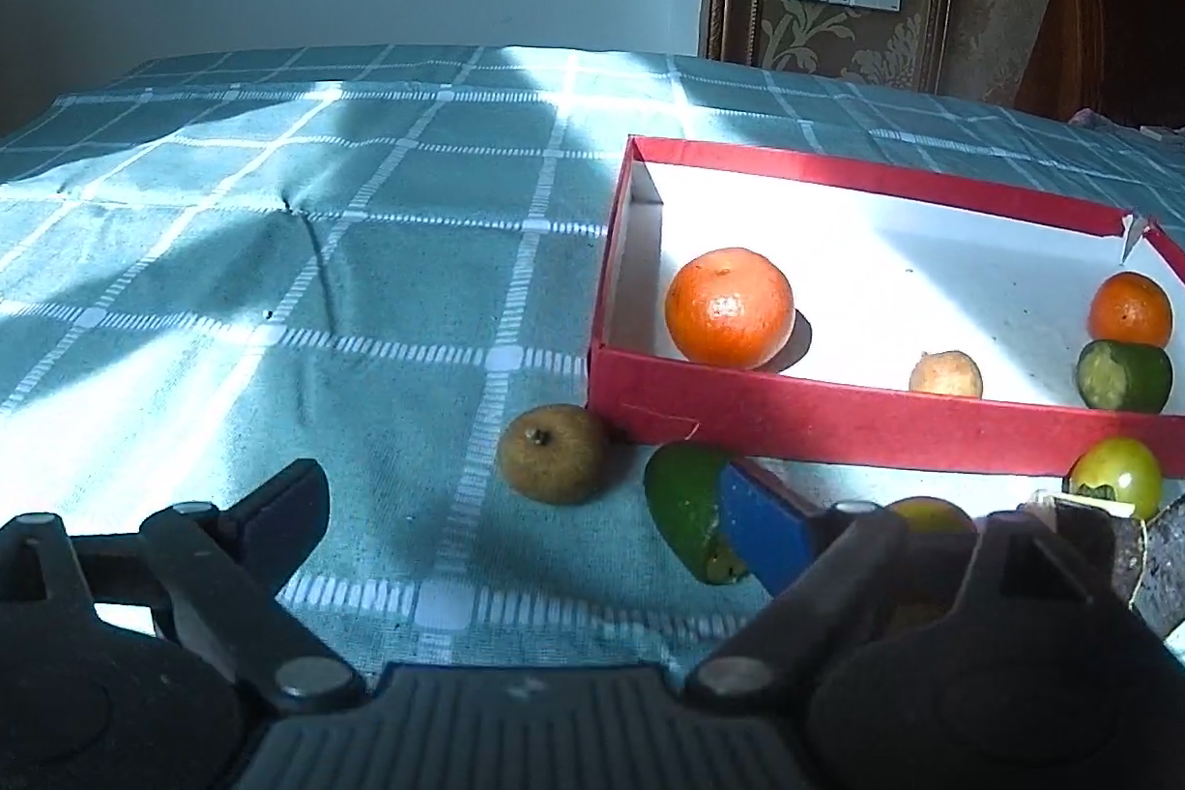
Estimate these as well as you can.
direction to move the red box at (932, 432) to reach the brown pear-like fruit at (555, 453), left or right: left
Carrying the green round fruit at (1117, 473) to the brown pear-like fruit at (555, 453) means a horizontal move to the left in the frame.
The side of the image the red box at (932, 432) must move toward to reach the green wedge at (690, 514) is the left.
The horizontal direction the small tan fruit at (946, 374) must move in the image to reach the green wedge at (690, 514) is left.
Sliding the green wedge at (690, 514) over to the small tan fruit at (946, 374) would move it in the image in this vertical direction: up.
